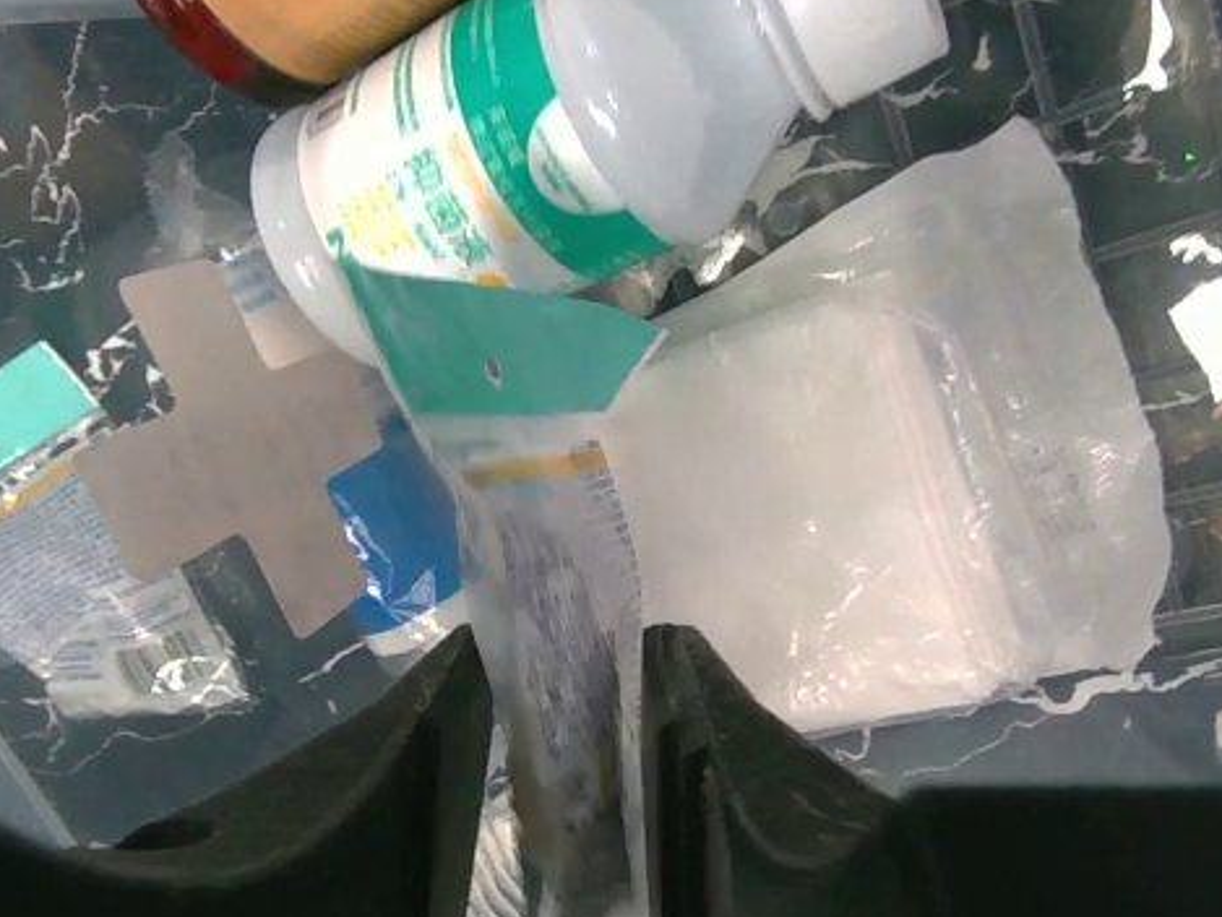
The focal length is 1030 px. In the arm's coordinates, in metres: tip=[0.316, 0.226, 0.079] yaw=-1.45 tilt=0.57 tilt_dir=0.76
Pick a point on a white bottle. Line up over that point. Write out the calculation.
White bottle: pixel (582, 123)
Where the gripper would land: (566, 640)
Error right in the picture ~ -0.004 m
Error up in the picture ~ 0.070 m
Picture right, in the arm's axes = (cos(yaw), sin(yaw)) = (cos(-1.45), sin(-1.45)) = (0.121, -0.993)
Picture up, in the arm's axes = (-sin(yaw), cos(yaw)) = (0.993, 0.121)
Move = error right * picture right + error up * picture up = -0.004 * (0.121, -0.993) + 0.070 * (0.993, 0.121) = (0.069, 0.012) m
New position = tip + move = (0.316, 0.226) + (0.069, 0.012) = (0.385, 0.238) m
Length of the move = sqrt(0.069**2 + 0.012**2) = 0.070 m
Lined up to begin with (within 0.02 m)? 0.070 >= 0.02, so no
